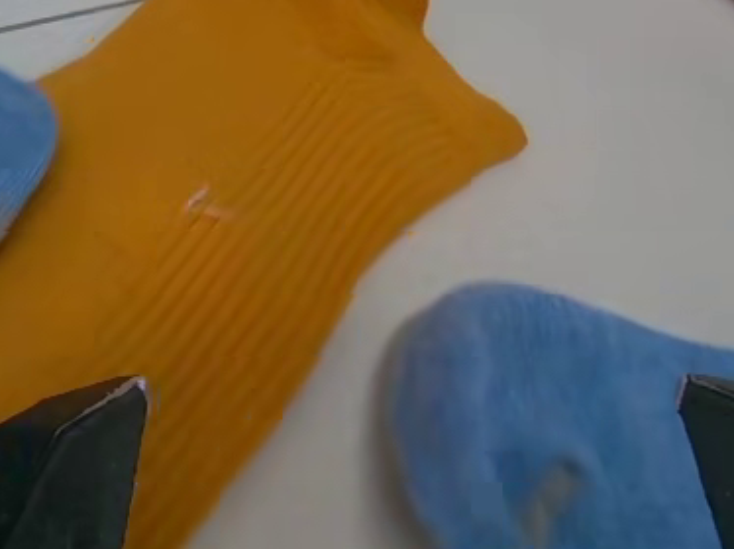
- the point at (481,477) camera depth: 13.1 cm
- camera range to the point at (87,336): 12.3 cm
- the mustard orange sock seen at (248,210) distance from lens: 15.3 cm
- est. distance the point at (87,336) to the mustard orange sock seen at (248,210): 4.3 cm
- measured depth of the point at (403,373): 14.5 cm
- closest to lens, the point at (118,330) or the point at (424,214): The point at (118,330)
